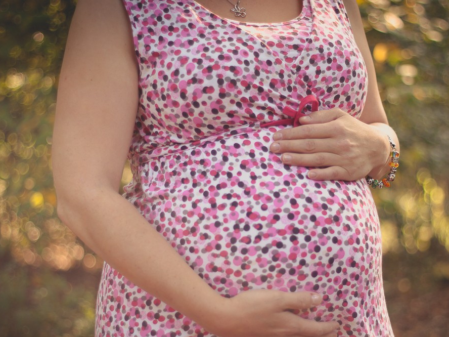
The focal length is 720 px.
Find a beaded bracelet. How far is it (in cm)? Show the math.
Location: (391, 173)
Opposite edges: (378, 187), (396, 148)
Apparent size = √((396 − 378)² + (187 − 148)²) = 43 px
Real size ≈ 6.1 cm
Depth = focal length × real size ÷ apparent size = 720 × 6.1 ÷ 43 = 102.1 cm
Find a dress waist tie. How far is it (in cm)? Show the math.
Location: (294, 113)
Opposite edges: (260, 127), (318, 99)
Apparent size = √((318 − 260)² + (127 − 99)²) = 64 px
Real size ≈ 7.5 cm
Depth = focal length × real size ÷ apparent size = 720 × 7.5 ÷ 64 = 84.4 cm
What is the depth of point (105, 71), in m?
0.777
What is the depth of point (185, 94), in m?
0.791
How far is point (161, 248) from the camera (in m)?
0.771
